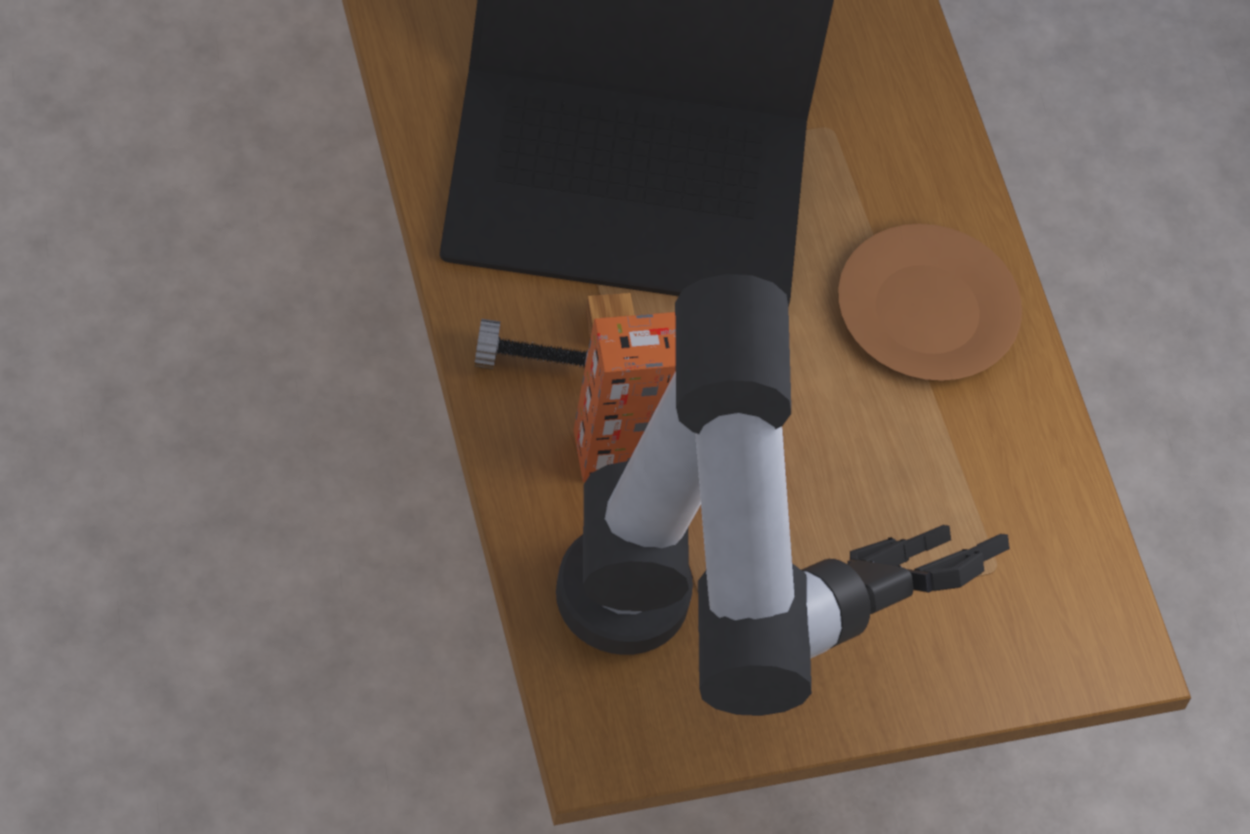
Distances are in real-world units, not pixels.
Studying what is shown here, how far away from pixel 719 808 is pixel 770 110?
0.804 metres

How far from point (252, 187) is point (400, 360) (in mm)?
303

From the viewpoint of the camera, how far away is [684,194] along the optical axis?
138.29 inches

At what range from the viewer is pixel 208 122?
13.981ft

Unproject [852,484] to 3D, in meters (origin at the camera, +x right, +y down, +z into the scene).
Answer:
(0.221, 0.066, 3.371)

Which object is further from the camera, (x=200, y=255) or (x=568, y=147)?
(x=200, y=255)

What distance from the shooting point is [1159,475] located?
4.146 metres

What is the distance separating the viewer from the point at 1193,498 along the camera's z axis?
4134 mm

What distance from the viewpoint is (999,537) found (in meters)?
3.144

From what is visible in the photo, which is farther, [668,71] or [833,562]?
[668,71]

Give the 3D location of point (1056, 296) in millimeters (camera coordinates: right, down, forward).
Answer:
(531, -148, 4264)

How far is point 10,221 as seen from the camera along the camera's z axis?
4.156m

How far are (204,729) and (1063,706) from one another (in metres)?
1.050

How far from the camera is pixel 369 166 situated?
4253 millimetres

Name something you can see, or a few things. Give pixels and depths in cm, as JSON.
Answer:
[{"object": "laptop", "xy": [635, 140], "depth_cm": 354.1}]

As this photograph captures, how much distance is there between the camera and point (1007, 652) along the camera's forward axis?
10.810ft

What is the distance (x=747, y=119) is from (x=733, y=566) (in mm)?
767
